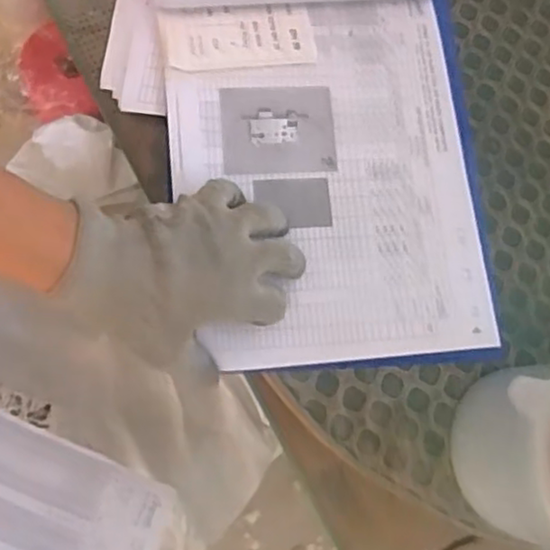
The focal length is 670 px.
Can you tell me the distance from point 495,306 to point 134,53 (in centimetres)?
31.5

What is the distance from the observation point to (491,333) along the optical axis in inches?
18.68

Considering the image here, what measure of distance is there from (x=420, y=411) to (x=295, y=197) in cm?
16.6

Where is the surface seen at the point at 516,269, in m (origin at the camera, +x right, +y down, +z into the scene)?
(0.174, -0.007, 0.496)

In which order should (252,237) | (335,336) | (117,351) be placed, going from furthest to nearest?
(117,351), (335,336), (252,237)

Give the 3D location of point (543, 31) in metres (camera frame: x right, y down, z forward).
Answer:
(0.220, -0.201, 0.536)

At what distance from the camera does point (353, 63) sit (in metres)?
0.492

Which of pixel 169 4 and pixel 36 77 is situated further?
pixel 36 77

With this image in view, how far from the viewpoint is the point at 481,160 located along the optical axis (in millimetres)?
505

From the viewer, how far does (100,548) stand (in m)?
0.497

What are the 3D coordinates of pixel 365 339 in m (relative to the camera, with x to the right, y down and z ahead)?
(0.060, 0.041, 0.462)

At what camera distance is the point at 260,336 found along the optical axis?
451 millimetres

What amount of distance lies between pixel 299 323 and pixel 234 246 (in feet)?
0.299

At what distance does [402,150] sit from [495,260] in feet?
0.339

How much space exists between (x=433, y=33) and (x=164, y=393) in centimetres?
45.0

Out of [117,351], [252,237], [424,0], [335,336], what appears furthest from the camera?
[117,351]

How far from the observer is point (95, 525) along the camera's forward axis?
0.505 metres

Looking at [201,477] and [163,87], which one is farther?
[201,477]

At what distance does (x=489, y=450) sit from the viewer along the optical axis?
453 mm

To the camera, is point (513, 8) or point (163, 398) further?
point (163, 398)

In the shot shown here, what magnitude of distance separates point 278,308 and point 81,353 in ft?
1.201

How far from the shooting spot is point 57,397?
2.278ft

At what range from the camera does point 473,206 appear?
489 millimetres
